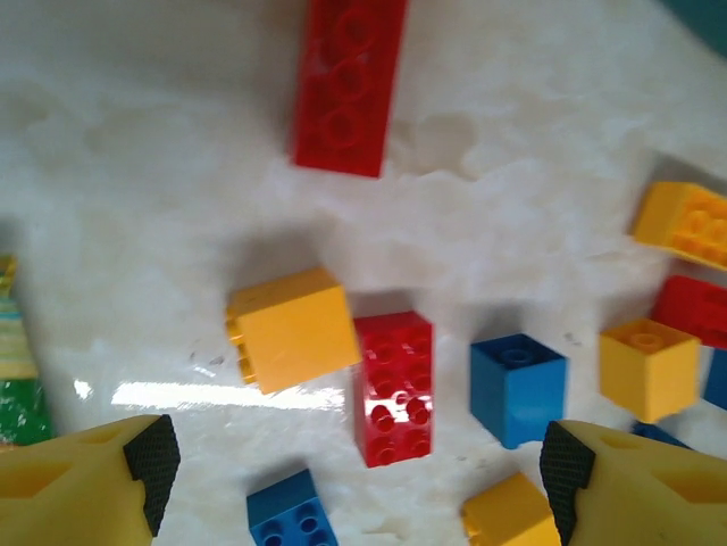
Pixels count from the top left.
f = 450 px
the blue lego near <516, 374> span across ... 4 cm
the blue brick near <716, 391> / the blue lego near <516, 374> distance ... 17 cm
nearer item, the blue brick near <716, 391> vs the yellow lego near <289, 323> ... The yellow lego
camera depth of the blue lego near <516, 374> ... 19 cm
